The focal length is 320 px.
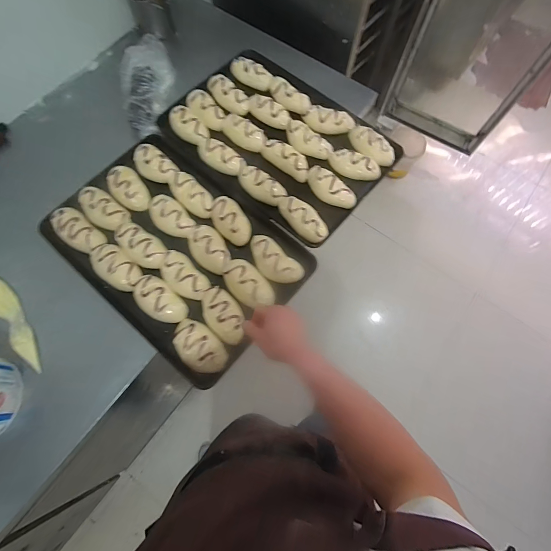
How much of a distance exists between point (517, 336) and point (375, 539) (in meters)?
1.610

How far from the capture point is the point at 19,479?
64.2cm

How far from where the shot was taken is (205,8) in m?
1.052

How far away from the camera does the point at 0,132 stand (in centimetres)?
92.5

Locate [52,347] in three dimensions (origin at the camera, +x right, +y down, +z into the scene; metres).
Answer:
(-0.512, 0.166, 0.732)

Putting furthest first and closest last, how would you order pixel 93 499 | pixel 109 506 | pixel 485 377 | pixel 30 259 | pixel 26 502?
pixel 485 377
pixel 109 506
pixel 93 499
pixel 30 259
pixel 26 502

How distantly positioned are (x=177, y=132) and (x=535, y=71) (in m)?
1.313

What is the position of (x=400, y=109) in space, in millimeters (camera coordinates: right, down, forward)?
(614, -813, 1566)

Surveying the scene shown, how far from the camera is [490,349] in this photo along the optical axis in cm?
148.3

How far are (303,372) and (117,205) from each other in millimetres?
639

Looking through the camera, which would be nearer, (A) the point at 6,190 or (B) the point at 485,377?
(A) the point at 6,190

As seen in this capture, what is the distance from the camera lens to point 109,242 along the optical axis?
0.787 m

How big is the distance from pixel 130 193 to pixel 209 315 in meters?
0.386

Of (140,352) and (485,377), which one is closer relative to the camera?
(140,352)

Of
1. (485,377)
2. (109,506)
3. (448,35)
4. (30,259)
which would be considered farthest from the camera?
(448,35)

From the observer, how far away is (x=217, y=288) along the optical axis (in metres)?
0.740

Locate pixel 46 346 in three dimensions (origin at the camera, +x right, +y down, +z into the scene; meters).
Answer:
(-0.523, 0.162, 0.730)

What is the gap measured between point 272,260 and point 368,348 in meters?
1.211

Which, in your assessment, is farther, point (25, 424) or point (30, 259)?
point (30, 259)

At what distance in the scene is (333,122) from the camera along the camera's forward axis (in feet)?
2.938

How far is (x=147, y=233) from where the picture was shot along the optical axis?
799 mm

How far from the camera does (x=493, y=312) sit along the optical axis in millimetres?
1538

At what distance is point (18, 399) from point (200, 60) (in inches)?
45.83
